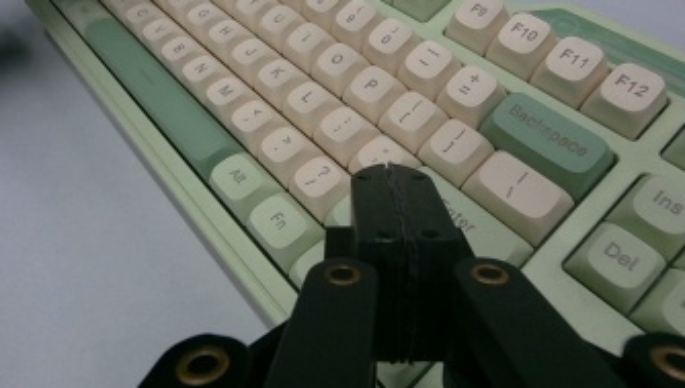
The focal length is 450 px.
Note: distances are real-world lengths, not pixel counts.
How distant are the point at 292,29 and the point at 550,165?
0.113 m

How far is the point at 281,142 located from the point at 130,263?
0.079 metres

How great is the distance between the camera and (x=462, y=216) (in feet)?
0.419

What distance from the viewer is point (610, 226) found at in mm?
118

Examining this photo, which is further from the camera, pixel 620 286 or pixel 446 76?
pixel 446 76

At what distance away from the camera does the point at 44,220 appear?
192 millimetres

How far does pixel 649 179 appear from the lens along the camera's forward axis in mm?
119

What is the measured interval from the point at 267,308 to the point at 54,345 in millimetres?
89

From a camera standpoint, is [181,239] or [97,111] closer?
[181,239]

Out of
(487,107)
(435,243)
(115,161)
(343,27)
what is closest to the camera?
(435,243)

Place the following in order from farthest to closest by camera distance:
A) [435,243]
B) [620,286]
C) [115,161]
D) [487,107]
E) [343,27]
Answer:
1. [115,161]
2. [343,27]
3. [487,107]
4. [620,286]
5. [435,243]

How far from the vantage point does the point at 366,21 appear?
0.167 m

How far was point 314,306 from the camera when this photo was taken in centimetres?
6.3

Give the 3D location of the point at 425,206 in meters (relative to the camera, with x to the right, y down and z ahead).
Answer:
(0.015, 0.002, 0.082)

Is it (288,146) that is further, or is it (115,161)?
(115,161)

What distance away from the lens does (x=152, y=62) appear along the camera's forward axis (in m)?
0.189

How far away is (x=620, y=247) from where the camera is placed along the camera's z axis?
0.374 ft

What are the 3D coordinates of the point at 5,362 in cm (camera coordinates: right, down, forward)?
(-12.1, 6.0, 16.3)

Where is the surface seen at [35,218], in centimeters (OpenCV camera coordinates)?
(-13.2, 1.1, 19.3)

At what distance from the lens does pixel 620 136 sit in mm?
132

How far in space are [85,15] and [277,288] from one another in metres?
0.178

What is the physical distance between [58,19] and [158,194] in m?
0.122

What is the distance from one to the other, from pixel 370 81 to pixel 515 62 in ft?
0.163
